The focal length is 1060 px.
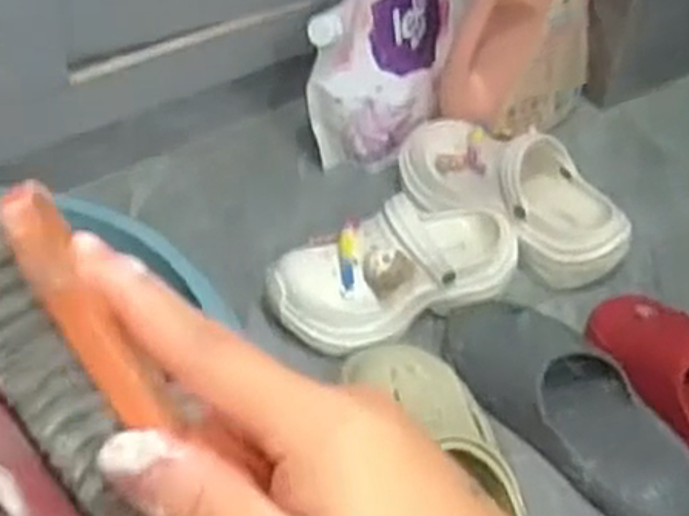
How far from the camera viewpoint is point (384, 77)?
1.17 metres

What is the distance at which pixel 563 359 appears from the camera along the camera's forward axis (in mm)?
992

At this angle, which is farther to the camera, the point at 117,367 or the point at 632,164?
the point at 632,164

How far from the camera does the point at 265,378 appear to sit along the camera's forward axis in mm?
268

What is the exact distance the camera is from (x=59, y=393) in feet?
0.87

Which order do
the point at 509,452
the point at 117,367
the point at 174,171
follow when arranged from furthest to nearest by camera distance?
the point at 174,171 → the point at 509,452 → the point at 117,367

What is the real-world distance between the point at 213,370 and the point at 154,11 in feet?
2.87

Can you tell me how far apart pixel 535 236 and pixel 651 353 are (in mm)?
179

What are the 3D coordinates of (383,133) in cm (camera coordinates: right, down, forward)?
(4.4, -14.2, 119.6)

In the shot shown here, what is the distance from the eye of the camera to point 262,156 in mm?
1182

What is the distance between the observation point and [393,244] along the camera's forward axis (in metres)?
1.01

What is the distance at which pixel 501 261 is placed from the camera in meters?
1.07

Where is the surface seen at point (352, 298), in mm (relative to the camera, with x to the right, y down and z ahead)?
(7, 37, 1005)

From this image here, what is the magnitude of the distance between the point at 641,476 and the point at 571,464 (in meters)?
0.06

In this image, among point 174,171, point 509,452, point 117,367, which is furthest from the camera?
point 174,171

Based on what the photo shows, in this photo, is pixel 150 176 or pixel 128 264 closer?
pixel 128 264

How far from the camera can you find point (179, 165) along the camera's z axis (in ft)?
3.94

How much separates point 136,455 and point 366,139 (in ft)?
3.13

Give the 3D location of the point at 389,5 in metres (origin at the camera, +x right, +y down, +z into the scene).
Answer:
(0.048, -0.273, 1.130)

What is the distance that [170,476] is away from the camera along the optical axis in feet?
0.84

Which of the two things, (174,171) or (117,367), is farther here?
(174,171)

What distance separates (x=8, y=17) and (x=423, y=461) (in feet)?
2.62

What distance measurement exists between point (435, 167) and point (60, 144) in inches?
15.41
